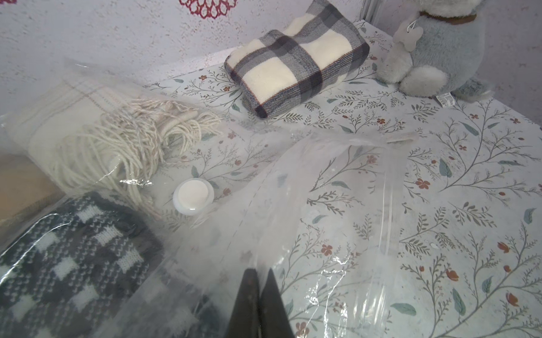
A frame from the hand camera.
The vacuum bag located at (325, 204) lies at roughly two hundred eighty-three millimetres from the camera.
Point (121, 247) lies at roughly two hundred three millimetres from the camera.
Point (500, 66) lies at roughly four hundred eleven millimetres from the camera.
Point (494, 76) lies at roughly four hundred twenty-four millimetres from the camera.
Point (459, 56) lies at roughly three hundred thirty-five millimetres from the camera.
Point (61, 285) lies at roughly one hundred seventy-eight millimetres from the camera.
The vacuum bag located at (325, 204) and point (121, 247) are two hundred forty-three millimetres apart.
